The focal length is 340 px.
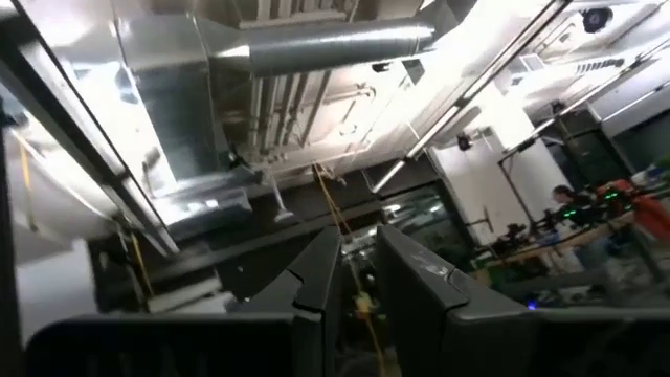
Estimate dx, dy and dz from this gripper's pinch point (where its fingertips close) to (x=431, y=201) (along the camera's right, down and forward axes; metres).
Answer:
(1.466, 0.182, 5.058)

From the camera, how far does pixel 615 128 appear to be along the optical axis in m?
4.399

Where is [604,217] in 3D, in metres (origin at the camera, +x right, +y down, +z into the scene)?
(2.421, 0.260, 3.025)

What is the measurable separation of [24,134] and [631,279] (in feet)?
16.472

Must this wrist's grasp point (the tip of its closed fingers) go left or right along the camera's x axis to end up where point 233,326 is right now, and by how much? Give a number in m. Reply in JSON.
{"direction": "left", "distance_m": 0.021}

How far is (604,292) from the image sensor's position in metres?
2.936

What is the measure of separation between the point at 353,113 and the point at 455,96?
1.232m

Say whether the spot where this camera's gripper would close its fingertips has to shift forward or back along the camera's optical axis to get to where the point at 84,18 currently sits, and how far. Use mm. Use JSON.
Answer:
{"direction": "forward", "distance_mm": 1807}

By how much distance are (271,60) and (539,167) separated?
3.822m

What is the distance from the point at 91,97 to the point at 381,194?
387.6 cm

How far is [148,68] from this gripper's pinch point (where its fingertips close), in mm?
2441

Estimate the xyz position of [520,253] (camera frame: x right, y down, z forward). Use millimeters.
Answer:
(1871, 658, 3402)

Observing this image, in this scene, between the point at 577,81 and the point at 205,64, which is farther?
the point at 577,81

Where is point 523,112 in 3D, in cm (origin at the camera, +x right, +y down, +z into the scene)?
(258.4, -103.0, 461.9)

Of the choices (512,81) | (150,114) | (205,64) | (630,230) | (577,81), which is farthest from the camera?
(577,81)

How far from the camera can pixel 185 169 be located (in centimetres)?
354.7

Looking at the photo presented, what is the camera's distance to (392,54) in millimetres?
2561

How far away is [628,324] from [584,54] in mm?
5290

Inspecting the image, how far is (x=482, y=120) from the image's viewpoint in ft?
15.240

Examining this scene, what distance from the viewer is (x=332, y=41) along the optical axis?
230.3 cm

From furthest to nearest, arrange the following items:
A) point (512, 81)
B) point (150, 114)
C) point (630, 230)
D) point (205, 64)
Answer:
1. point (512, 81)
2. point (630, 230)
3. point (150, 114)
4. point (205, 64)

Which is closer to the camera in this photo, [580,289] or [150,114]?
[150,114]

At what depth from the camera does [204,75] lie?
241.8 cm

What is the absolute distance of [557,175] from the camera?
4.282 meters

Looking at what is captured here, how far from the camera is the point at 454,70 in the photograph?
11.446 feet

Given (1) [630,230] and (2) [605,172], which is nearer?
(1) [630,230]

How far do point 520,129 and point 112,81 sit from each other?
4.646 m
